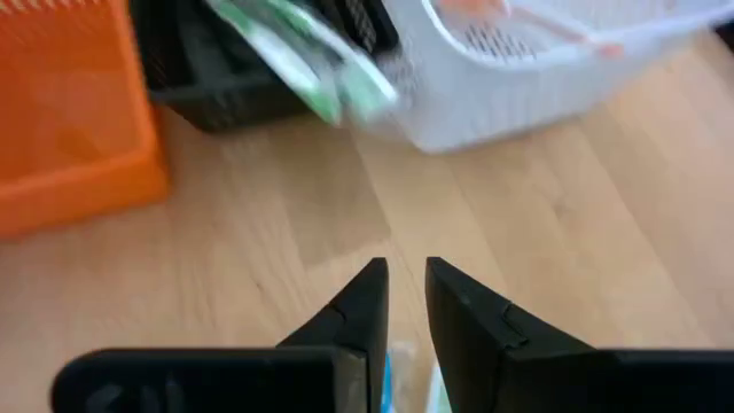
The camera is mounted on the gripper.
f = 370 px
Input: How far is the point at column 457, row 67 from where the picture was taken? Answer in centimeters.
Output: 13.4cm
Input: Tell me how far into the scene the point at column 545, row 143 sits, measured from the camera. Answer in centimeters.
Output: 22.1cm
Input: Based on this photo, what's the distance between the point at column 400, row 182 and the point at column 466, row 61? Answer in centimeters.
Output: 8.1cm
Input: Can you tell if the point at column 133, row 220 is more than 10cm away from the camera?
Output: yes
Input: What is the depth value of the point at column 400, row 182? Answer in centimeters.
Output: 19.9cm
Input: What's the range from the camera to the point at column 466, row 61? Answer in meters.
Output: 0.129m
